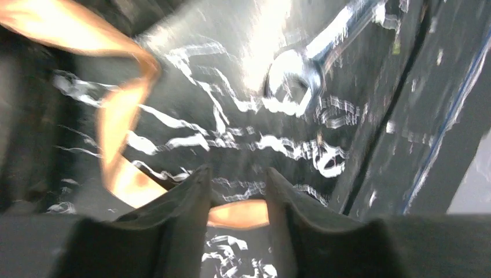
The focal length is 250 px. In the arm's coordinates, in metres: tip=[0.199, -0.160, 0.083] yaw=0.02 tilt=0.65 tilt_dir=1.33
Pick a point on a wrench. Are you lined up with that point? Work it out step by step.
Wrench: pixel (302, 65)
Spot straight below the gripper: (222, 142)
Gap right in the image ≈ 0.065 m
Gap up in the image ≈ 0.064 m
Image right, in the arm's axes = (cos(yaw), sin(yaw)) = (cos(0.02), sin(0.02)) = (1.000, 0.020)
Image up, in the arm's axes = (-sin(yaw), cos(yaw)) = (-0.020, 1.000)
Move = gap right * image right + gap up * image up = 0.065 * (1.000, 0.020) + 0.064 * (-0.020, 1.000) = (0.064, 0.065) m
Goal = tip + move = (0.199, -0.160) + (0.064, 0.065) = (0.263, -0.095) m
Length of the move = sqrt(0.064^2 + 0.065^2) = 0.091 m
Lined up (within 0.02 m)? 0.091 >= 0.02, so no
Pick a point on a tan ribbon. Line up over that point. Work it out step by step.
Tan ribbon: pixel (57, 22)
Spot straight below the gripper: (222, 142)
Gap right in the image ≈ -0.086 m
Gap up in the image ≈ 0.080 m
Image right, in the arm's axes = (cos(yaw), sin(yaw)) = (cos(0.02), sin(0.02)) = (1.000, 0.020)
Image up, in the arm's axes = (-sin(yaw), cos(yaw)) = (-0.020, 1.000)
Move = gap right * image right + gap up * image up = -0.086 * (1.000, 0.020) + 0.080 * (-0.020, 1.000) = (-0.088, 0.078) m
Goal = tip + move = (0.199, -0.160) + (-0.088, 0.078) = (0.111, -0.082) m
Length of the move = sqrt((-0.088)^2 + 0.078^2) = 0.118 m
Lined up already (within 0.02 m)? 0.118 >= 0.02, so no
